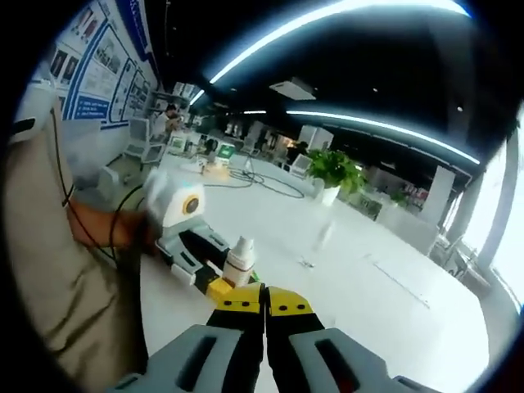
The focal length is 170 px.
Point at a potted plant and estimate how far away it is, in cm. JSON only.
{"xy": [332, 167], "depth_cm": 84.5}
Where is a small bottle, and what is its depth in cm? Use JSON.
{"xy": [239, 264], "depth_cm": 17.3}
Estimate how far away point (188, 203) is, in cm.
19.7
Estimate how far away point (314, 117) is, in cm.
451.6
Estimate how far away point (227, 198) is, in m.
0.571
